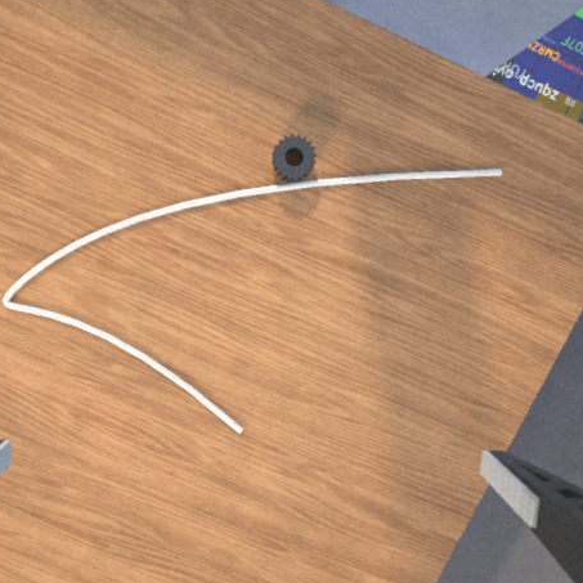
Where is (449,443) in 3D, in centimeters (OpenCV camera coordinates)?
(13.1, 12.6, 40.1)

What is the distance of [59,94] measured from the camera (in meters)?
0.350

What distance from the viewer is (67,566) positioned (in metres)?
0.399

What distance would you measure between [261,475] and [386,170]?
26.8 cm

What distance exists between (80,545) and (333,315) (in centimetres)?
29.2

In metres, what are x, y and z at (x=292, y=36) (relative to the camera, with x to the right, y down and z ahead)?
(0.001, -0.190, 0.354)

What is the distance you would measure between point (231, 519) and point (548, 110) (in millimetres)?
414

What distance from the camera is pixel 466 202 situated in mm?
376

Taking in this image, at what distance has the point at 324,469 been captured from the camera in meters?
0.399

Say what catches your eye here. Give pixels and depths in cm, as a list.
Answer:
- gear [294,148]: 34.7 cm

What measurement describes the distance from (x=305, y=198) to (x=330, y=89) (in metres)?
0.083

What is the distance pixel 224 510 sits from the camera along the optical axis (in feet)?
1.310

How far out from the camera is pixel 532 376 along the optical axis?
39.7 centimetres

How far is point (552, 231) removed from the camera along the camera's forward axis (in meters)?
0.383

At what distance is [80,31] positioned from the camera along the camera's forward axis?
345mm
